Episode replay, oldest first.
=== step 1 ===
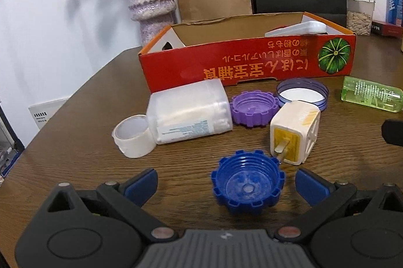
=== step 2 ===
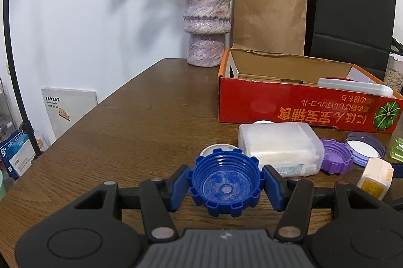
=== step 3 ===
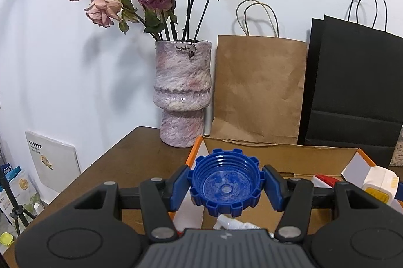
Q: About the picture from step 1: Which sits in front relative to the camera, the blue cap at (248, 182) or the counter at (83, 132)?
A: the blue cap
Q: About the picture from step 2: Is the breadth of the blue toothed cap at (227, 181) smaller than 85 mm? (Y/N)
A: Y
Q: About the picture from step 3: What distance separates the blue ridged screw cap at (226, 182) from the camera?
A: 143 mm
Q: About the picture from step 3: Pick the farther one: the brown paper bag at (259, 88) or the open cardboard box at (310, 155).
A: the brown paper bag
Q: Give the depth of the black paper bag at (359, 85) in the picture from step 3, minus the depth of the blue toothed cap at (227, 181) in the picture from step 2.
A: 246 mm
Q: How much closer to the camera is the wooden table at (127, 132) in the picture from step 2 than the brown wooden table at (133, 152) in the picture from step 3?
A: 164 mm
